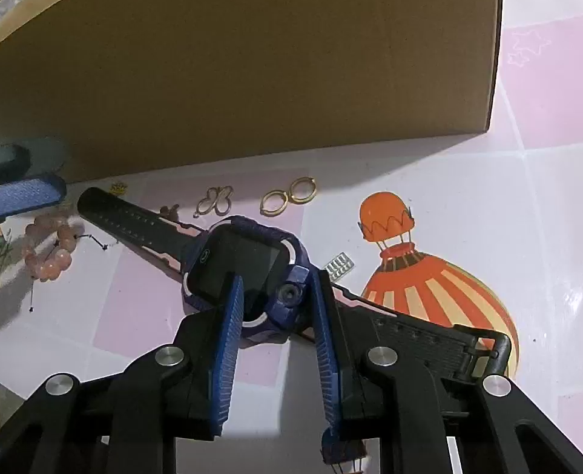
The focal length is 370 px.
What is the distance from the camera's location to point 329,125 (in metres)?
0.163

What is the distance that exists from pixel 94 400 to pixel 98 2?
133 millimetres

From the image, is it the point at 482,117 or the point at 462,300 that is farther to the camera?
the point at 482,117

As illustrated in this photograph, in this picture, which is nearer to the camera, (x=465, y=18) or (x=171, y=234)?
(x=465, y=18)

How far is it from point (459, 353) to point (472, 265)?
0.120ft

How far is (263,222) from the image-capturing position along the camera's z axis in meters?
0.169

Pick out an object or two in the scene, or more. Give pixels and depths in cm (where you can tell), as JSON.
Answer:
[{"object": "pink bead bracelet", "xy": [50, 250]}, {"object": "small silver clip", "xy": [341, 265], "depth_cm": 14.8}, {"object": "smartwatch", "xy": [244, 259], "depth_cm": 13.7}, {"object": "butterfly earring", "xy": [214, 199], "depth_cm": 18.4}, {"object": "cardboard box", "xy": [250, 41], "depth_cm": 12.5}]

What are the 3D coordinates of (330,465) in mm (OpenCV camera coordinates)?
(14, 81, 114)

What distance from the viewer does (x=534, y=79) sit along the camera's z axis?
154 mm

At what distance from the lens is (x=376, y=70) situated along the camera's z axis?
132mm

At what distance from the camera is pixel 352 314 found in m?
0.100

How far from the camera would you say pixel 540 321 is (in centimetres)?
11.1

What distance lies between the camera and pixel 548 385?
0.100 m

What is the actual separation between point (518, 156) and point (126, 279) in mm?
198

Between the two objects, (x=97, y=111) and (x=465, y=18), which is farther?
(x=97, y=111)

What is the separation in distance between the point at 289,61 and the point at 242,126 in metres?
0.046

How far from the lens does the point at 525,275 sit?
120 millimetres

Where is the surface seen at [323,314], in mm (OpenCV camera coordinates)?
(9, 22, 101)
